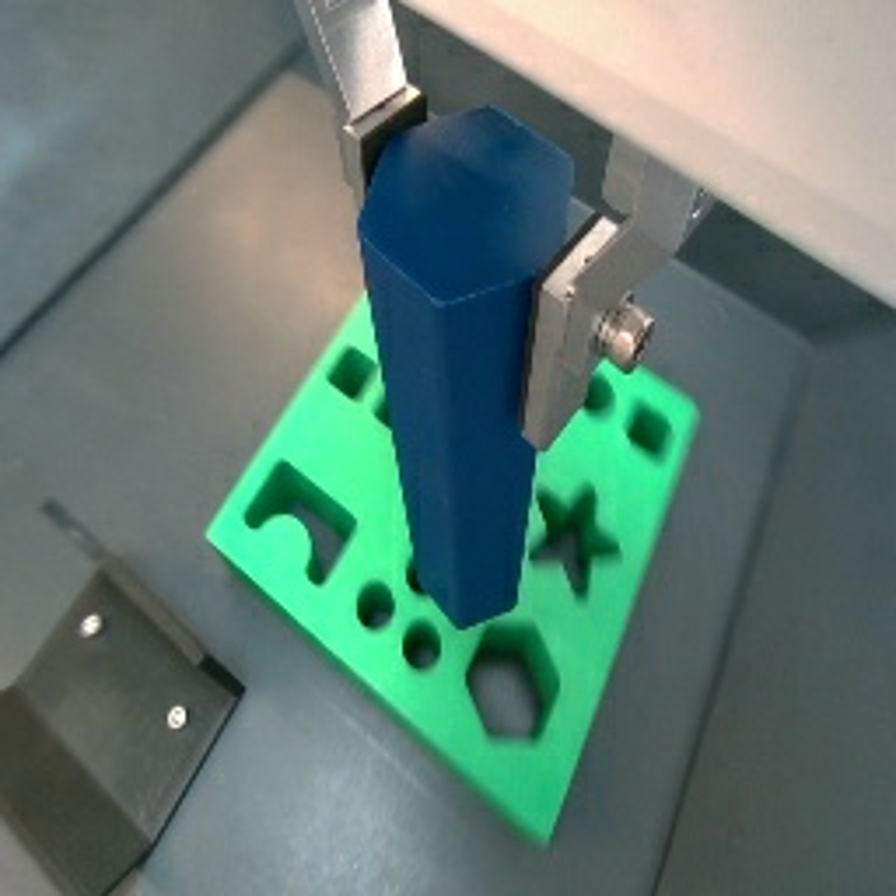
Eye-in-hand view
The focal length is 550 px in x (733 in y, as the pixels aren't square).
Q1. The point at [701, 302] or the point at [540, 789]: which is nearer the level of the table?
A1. The point at [701, 302].

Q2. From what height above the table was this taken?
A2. 35.3 centimetres.

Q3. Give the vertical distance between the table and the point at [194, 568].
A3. 0.0 centimetres.

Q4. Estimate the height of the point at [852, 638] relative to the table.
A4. 6.1 centimetres.

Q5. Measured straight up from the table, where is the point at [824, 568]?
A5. 4.4 centimetres.

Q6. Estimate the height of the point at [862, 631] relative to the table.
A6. 6.3 centimetres.

